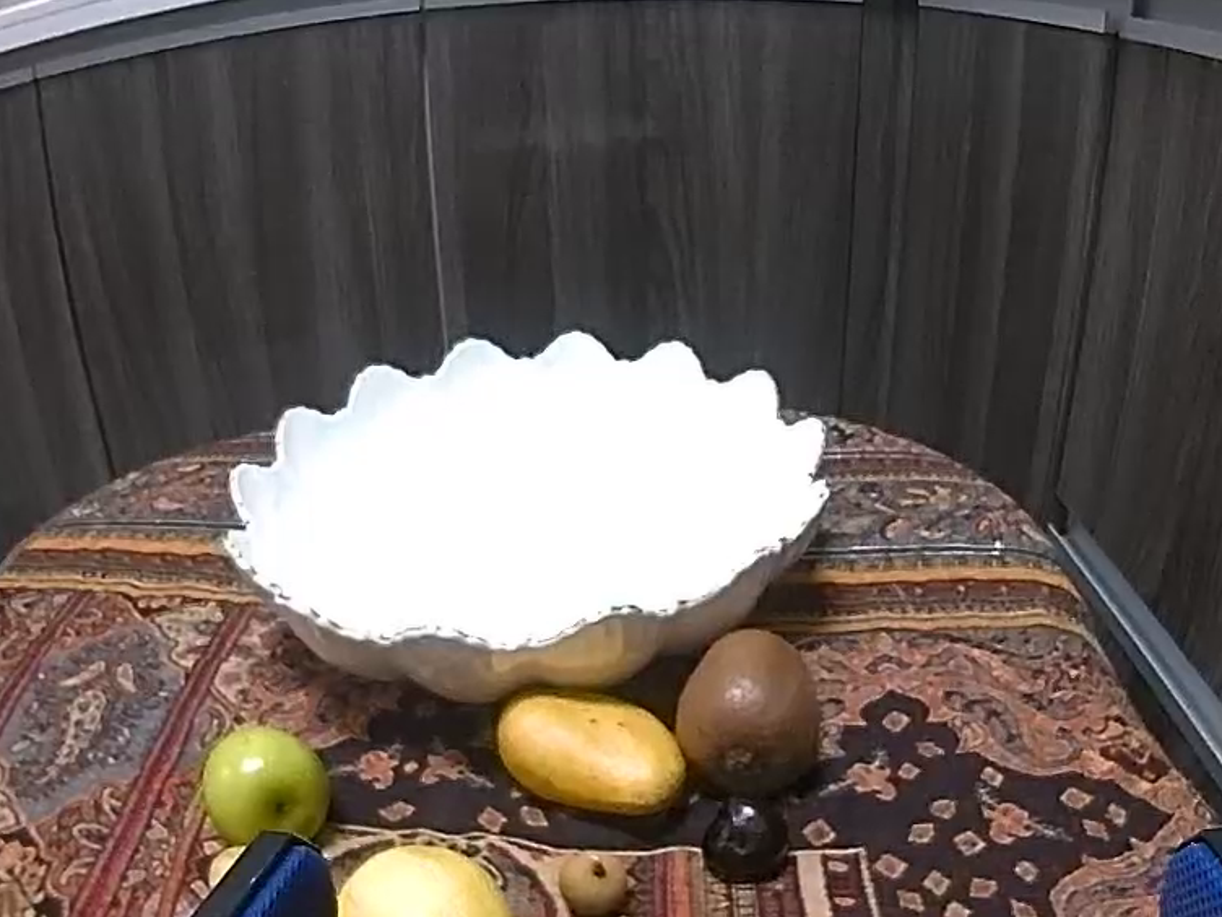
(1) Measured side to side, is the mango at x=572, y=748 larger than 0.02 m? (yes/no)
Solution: yes
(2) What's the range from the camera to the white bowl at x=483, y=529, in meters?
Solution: around 0.520 m
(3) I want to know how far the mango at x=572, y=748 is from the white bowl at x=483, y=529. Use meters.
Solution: around 0.202 m
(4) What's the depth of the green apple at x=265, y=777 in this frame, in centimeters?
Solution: around 31.8 cm
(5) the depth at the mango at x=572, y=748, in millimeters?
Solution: around 351 mm
